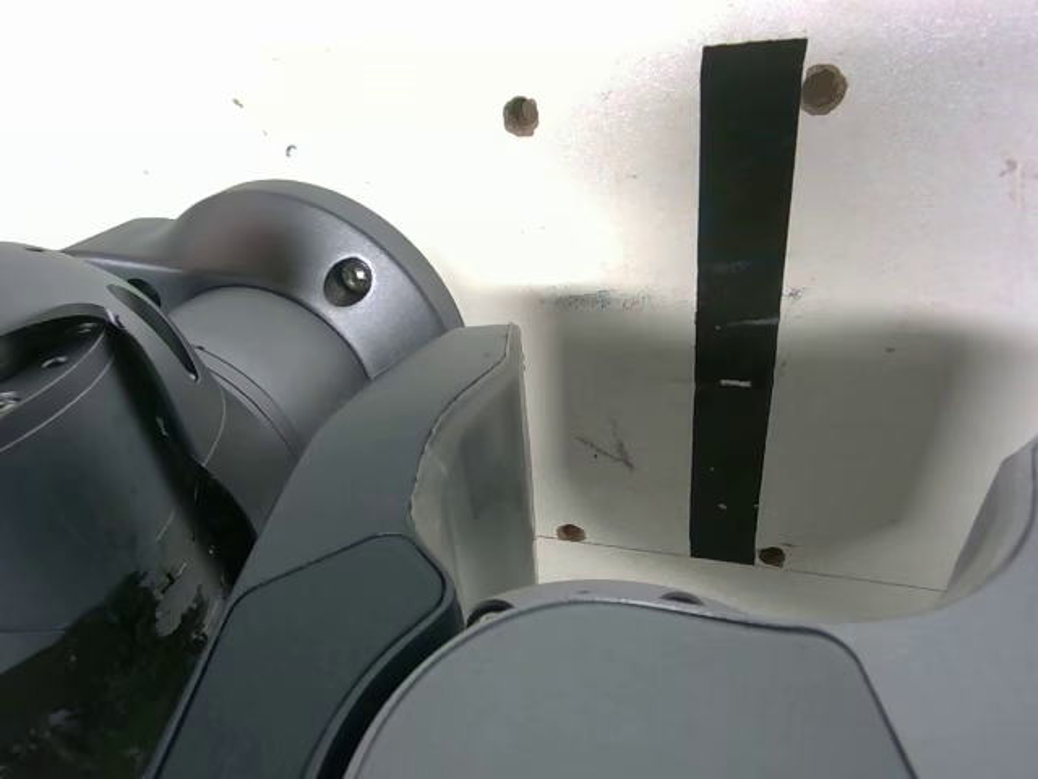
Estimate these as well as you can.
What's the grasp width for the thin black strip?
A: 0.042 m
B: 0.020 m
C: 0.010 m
B: 0.020 m

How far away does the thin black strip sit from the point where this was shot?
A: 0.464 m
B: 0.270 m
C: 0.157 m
C: 0.157 m

